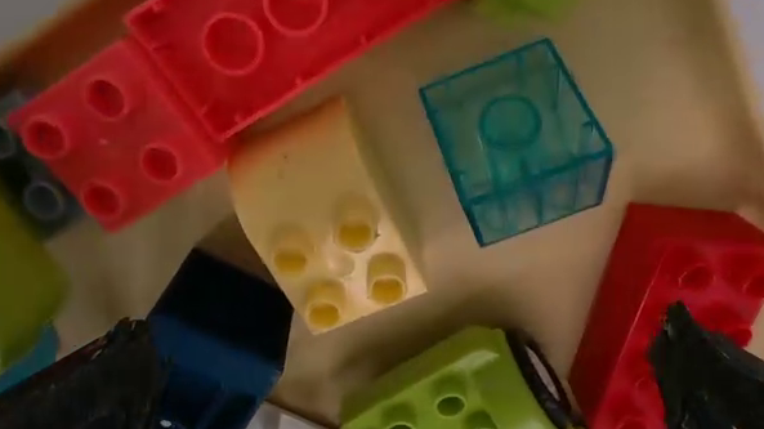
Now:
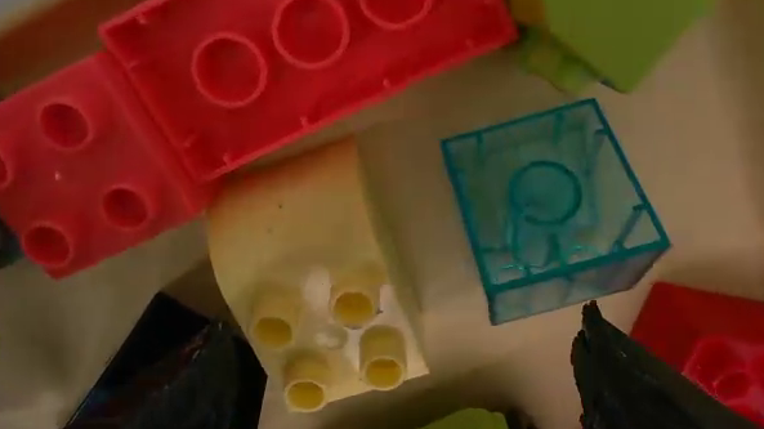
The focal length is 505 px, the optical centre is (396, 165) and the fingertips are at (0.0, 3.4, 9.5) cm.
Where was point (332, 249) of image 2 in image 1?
[333, 188]
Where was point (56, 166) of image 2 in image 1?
[102, 133]
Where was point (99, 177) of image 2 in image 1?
[137, 140]
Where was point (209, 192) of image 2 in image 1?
[226, 150]
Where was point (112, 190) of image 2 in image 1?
[149, 150]
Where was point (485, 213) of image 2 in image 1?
[460, 144]
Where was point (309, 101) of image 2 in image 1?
[301, 62]
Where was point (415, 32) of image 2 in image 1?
out of view
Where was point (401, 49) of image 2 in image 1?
[373, 10]
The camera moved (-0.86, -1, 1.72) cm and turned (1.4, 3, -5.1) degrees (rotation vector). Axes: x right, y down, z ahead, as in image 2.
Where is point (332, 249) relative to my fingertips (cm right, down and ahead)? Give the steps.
In image 1: (333, 188)
Lens distortion: small
Corrected for the turn = (333, 188) rotated by (-1.4, -3, 5.1) degrees = (304, 194)
Shift in y = 194 − 249 = -55 px
Pixels from centre = 194 − 165 = 29 px
Depth = (focal length × move down − pixels from centre × move ahead) / shift = (505 × (-1) − 29 × 1.72) / (-55) = (-505 − 49.88) / (-55) = -554.88 / (-55) = 10.1 cm
Right of the camera = (x − centre x) × depth / focal length = (332 − 396) × 10.1 / 505 = -1.3 cm
Down from the camera = (y − centre y) × depth / focal length = (249 − 165) × 10.1 / 505 = 1.7 cm
Offset = (right, down, depth) − fingertips = (-1.3, 1.7, 10.1) − (0.0, 3.4, 9.5) = (-1.3, -1.7, 0.6) cm
If I closed now, would that point be between the fingertips? maybe
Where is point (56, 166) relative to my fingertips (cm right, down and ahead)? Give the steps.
In image 1: (102, 133)
Lens distortion: small
Corrected for the turn = (102, 133) rotated by (-1.4, -3, 5.1) degrees = (70, 117)
Shift in y = 117 − 166 = -49 px
Pixels from centre = 117 − 165 = -48 px
Depth = (focal length × move down − pixels from centre × move ahead) / shift = (505 × (-1) − (-48) × 1.72) / (-49) = (-505 − (-82.56)) / (-49) = -422.44 / (-49) = 8.6 cm
Right of the camera = (x − centre x) × depth / focal length = (56 − 396) × 8.6 / 505 = -5.8 cm
Down from the camera = (y − centre y) × depth / focal length = (166 − 165) × 8.6 / 505 = 0.0 cm
Offset = (right, down, depth) − fingertips = (-5.8, 0.0, 8.6) − (0.0, 3.4, 9.5) = (-5.8, -3.4, -0.9) cm
If I closed now, would that point be between the fingertips? no
